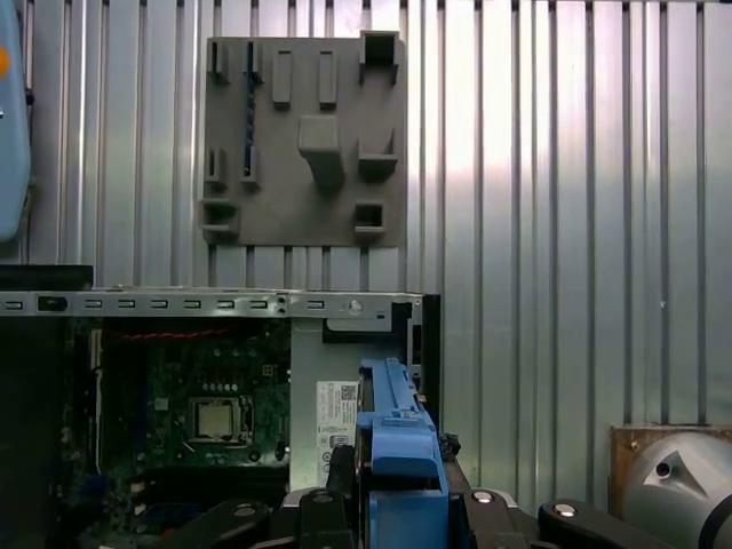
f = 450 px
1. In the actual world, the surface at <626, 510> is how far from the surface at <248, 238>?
The distance is about 47.2 cm.
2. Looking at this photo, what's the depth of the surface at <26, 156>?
43.8 cm, roughly.
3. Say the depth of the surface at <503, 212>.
I'd estimate 47.3 cm.
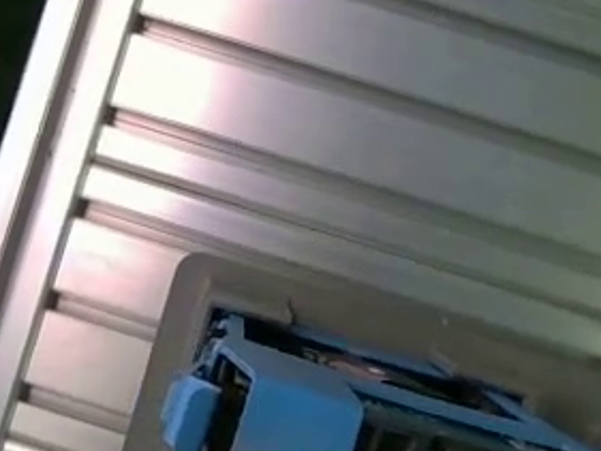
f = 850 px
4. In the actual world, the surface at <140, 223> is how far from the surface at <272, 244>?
The distance is about 5.5 cm.
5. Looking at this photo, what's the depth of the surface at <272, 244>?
34.7 cm, roughly.
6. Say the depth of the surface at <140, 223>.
I'd estimate 34.6 cm.
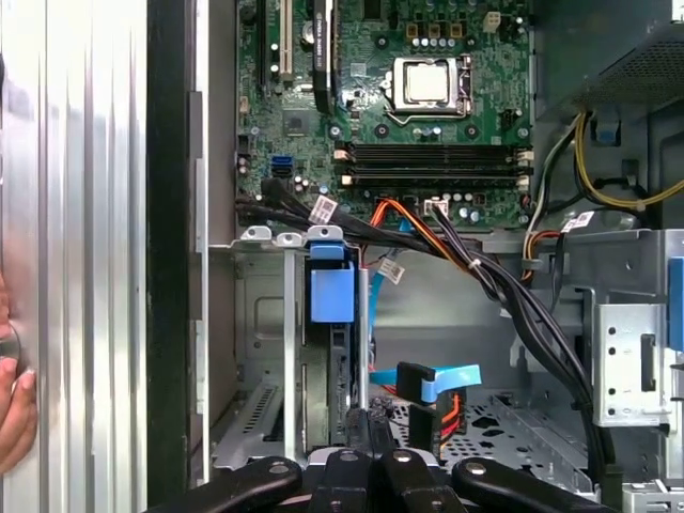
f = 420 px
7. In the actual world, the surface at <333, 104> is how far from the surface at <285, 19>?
The distance is about 8.0 cm.
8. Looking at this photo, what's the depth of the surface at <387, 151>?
34.5 cm, roughly.
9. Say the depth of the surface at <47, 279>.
I'd estimate 36.6 cm.
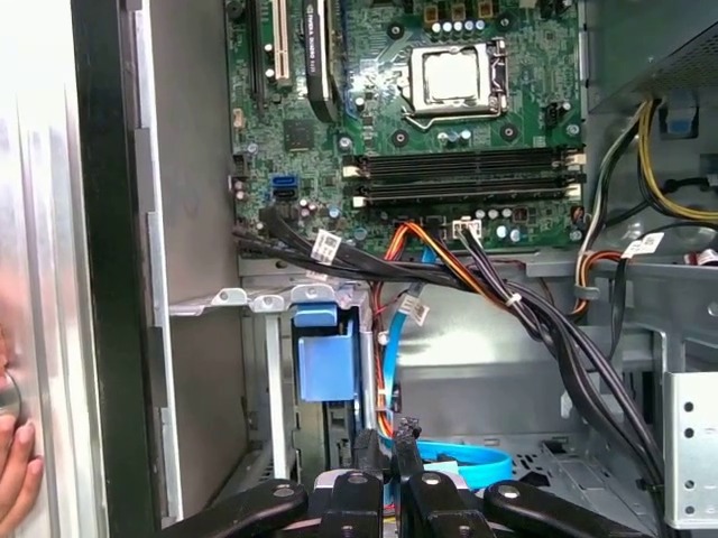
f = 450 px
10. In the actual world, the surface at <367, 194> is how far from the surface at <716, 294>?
The distance is about 19.6 cm.
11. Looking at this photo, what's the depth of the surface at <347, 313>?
19.0 cm, roughly.
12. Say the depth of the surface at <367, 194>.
I'd estimate 30.0 cm.
